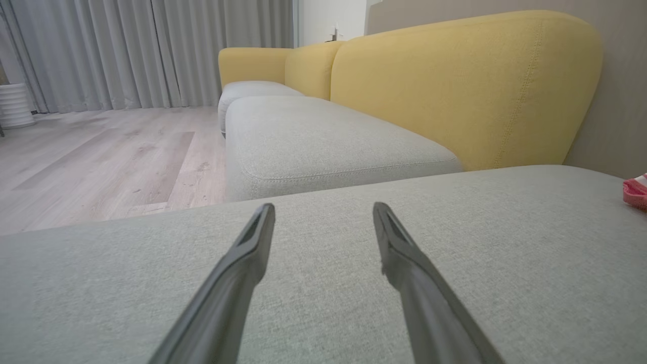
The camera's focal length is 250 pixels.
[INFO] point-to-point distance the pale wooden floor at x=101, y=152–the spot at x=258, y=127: 1.463 meters.
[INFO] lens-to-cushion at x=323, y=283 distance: 0.176 meters.
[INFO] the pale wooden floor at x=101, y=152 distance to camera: 1.508 meters.
